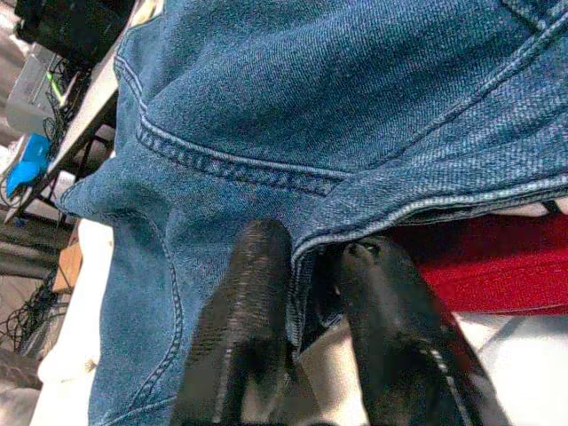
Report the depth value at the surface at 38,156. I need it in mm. The camera is 1142 millimetres from the surface at 38,156.
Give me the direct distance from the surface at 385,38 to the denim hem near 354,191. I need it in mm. ~37 millimetres
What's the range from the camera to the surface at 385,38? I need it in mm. 85 millimetres, roughly.
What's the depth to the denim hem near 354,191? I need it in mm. 90 millimetres, roughly.
